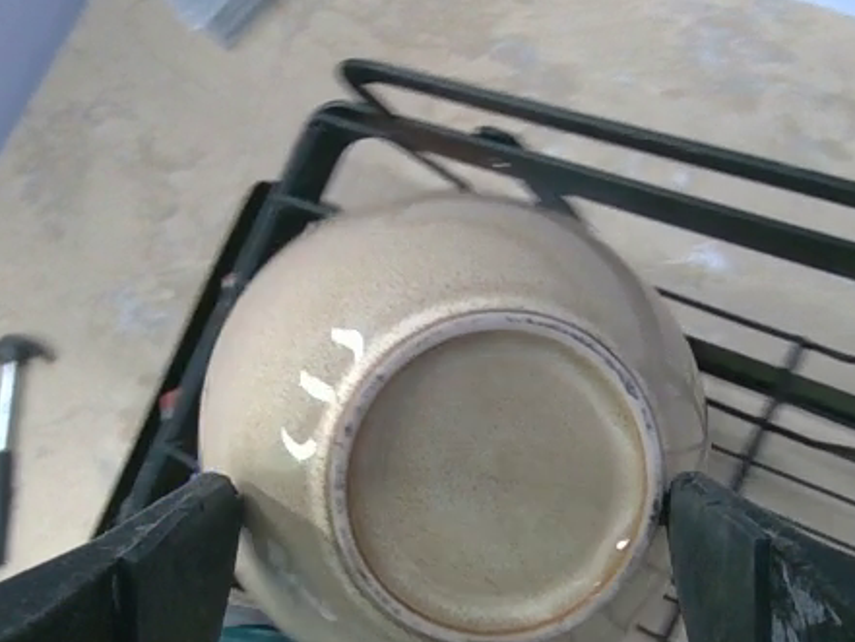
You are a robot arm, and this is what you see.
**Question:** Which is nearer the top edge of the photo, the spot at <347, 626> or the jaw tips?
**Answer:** The jaw tips.

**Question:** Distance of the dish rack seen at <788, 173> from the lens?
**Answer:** 13.9 centimeters.

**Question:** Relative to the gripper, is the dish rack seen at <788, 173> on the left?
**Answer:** No.

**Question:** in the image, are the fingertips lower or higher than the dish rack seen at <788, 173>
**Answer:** Lower.

